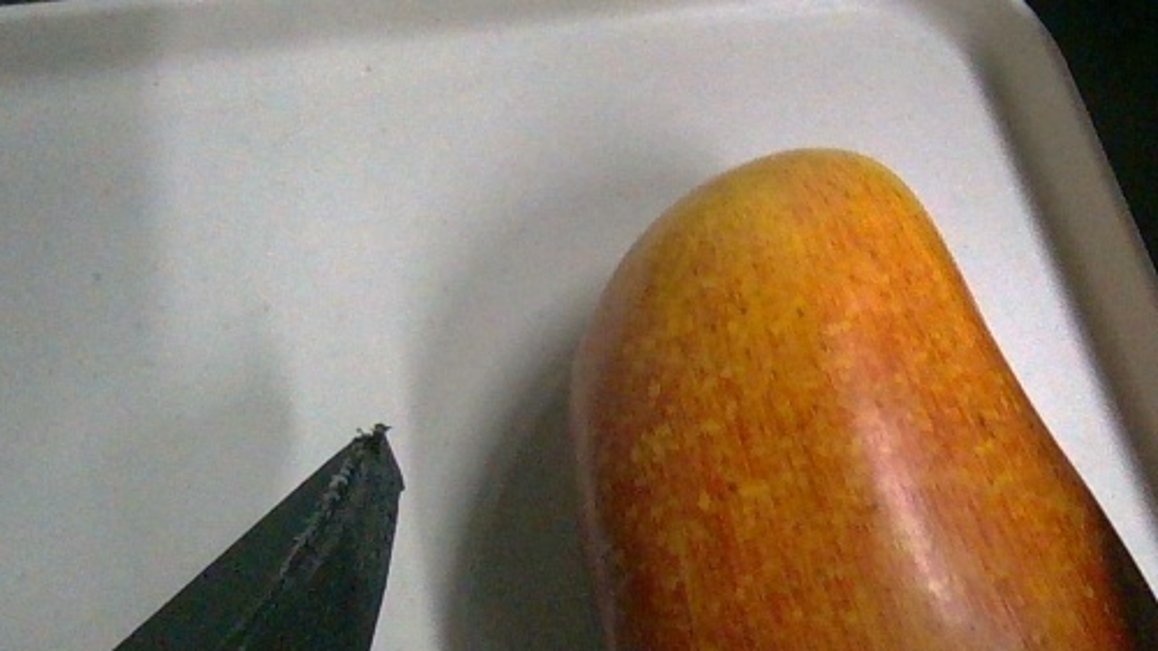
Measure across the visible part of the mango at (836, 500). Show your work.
True span ≈ 4.9 cm
Edge pixels: (596, 541), (1069, 461)
Span in the image = sqrt((1069 - 596)^2 + (541 - 461)^2) = 480 px
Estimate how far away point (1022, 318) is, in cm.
15.4
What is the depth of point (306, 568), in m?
0.080
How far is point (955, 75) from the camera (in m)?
0.171
